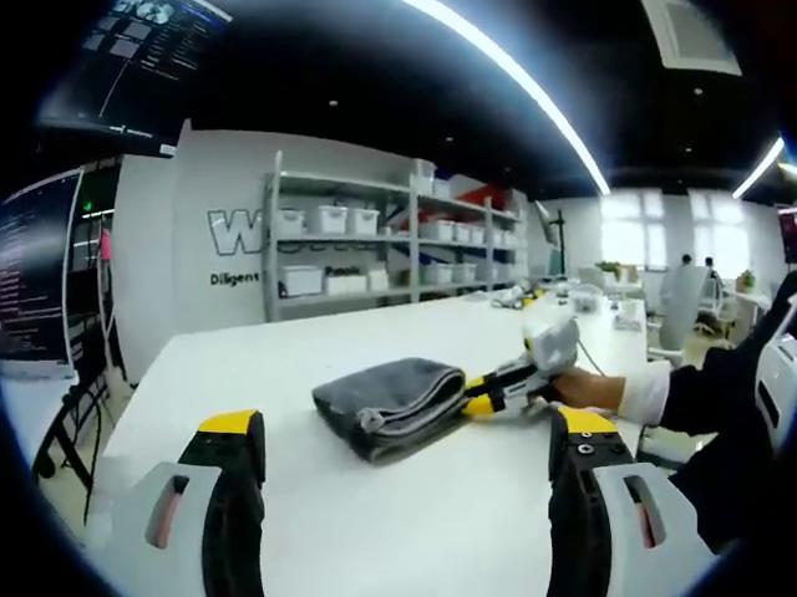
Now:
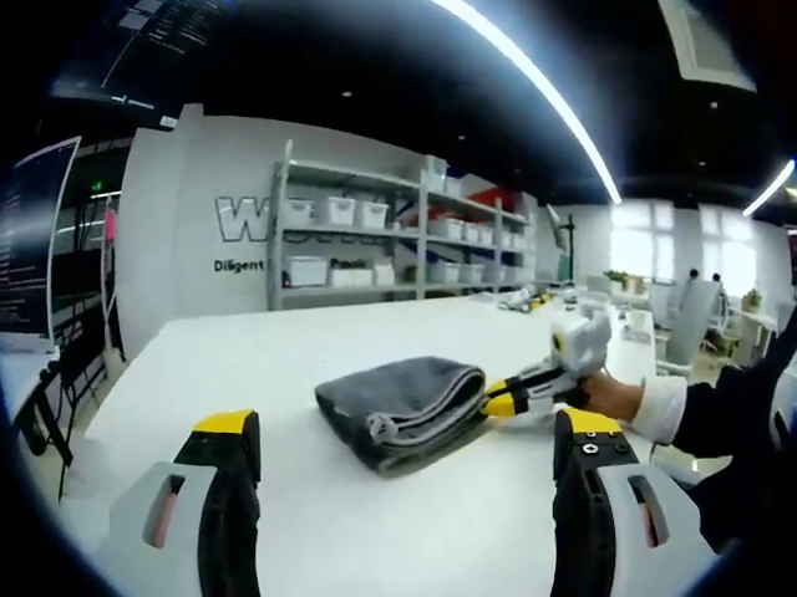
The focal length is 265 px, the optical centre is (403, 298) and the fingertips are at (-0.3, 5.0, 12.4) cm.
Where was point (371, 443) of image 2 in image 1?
[364, 436]
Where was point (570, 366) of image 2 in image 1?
[541, 366]
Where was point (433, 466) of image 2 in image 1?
[419, 453]
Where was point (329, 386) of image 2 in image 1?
[325, 388]
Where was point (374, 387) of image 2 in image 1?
[364, 387]
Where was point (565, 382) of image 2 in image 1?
[538, 380]
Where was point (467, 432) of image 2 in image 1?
[449, 427]
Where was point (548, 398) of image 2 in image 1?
[522, 396]
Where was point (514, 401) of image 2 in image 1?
[492, 400]
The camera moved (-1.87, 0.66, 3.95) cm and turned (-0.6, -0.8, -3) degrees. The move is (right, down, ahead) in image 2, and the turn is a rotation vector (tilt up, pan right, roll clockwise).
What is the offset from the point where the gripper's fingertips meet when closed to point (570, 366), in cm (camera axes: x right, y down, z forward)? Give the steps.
In image 1: (541, 366)
Lens distortion: too large to triangulate
Depth ~ 26.5 cm
Right of the camera ~ 20.2 cm
Down from the camera ~ 8.2 cm
Offset = (right, down, depth) - fingertips = (20.2, 8.2, 26.5) - (-0.3, 5.0, 12.4) = (20.5, 3.2, 14.1) cm
Between the fingers? no
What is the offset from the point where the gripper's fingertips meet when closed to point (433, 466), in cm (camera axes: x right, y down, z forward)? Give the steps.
In image 1: (419, 453)
Lens distortion: too large to triangulate
Depth ~ 24.3 cm
Right of the camera ~ 3.2 cm
Down from the camera ~ 18.2 cm
Offset = (right, down, depth) - fingertips = (3.2, 18.2, 24.3) - (-0.3, 5.0, 12.4) = (3.5, 13.2, 11.9) cm
Between the fingers? no
